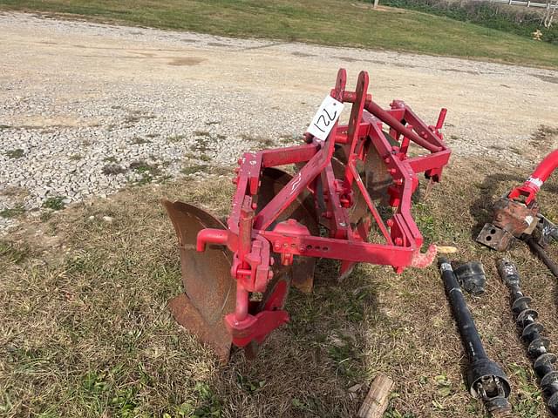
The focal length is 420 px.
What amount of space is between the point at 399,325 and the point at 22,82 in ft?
26.4

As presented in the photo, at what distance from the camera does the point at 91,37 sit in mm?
12094

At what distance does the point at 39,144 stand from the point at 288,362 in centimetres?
456

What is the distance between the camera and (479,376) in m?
2.86

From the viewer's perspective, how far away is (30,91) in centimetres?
747

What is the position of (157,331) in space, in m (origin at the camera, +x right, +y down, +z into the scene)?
(-0.88, 0.89, 3.08)

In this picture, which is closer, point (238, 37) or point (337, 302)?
point (337, 302)

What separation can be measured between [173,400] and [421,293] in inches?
89.4

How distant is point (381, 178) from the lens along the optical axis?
4.56m

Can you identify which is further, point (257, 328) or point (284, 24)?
point (284, 24)

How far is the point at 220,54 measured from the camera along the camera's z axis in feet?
39.2

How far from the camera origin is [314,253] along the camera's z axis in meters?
2.56

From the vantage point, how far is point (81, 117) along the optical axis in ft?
21.7

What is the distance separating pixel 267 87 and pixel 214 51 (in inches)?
139

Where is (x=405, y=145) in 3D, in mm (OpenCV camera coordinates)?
(1392, -694, 4664)

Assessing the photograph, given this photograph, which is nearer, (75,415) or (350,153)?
(75,415)

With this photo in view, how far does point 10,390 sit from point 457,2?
3681 cm

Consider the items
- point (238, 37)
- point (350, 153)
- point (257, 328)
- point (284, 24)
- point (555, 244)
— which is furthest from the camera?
point (284, 24)

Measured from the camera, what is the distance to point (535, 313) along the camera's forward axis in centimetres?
350

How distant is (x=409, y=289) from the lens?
3.81 m

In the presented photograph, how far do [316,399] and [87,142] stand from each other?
15.3 ft

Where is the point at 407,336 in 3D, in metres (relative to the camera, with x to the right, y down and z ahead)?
(1.01, 1.00, 3.33)

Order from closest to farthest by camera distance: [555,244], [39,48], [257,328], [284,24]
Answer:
[257,328] < [555,244] < [39,48] < [284,24]
